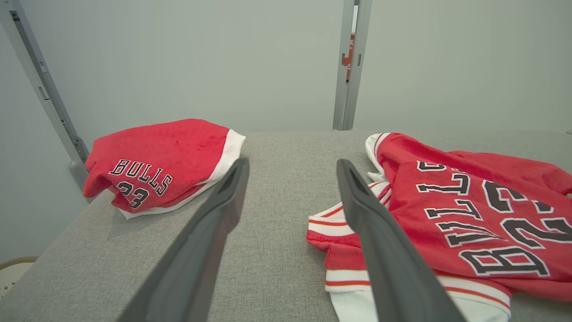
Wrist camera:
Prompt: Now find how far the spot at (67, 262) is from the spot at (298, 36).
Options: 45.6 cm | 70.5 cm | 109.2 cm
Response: 70.5 cm

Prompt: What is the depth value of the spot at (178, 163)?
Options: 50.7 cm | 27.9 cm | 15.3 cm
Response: 27.9 cm

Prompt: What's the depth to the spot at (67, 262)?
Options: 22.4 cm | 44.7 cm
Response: 22.4 cm

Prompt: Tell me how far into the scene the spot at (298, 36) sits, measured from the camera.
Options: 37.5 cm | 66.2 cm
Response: 66.2 cm

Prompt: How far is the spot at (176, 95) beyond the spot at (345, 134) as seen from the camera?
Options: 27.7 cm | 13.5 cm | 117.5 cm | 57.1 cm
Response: 27.7 cm

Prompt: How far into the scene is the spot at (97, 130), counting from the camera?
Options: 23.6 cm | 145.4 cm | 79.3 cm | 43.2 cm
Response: 79.3 cm

